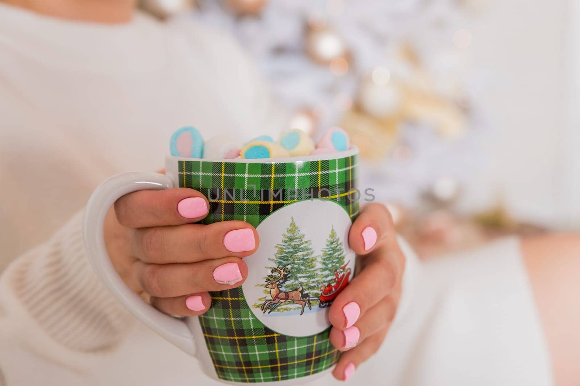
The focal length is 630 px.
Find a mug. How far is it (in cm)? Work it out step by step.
Pixel: (275, 271)
Opposite edges: (206, 159), (310, 380)
Apparent span = √((310 - 206)² + (380 - 159)²) = 244 px
Physical span ≈ 11.5 cm
Depth = focal length × physical span / apparent span = 630 × 11.5 / 244 = 29.7 cm
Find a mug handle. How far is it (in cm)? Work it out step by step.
Pixel: (104, 259)
Opposite edges: (104, 183), (189, 353)
Apparent span = √((189 - 104)² + (353 - 183)²) = 190 px
Physical span ≈ 8.9 cm
Depth = focal length × physical span / apparent span = 630 × 8.9 / 190 = 29.5 cm
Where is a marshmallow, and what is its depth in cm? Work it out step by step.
Pixel: (263, 150)
Opposite edges: (240, 150), (287, 150)
Apparent span = 287 - 240 = 47 px
Physical span ≈ 2.2 cm
Depth = focal length × physical span / apparent span = 630 × 2.2 / 47 = 29.5 cm
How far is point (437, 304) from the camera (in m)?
0.43
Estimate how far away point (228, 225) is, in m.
0.29
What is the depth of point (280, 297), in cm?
29.9
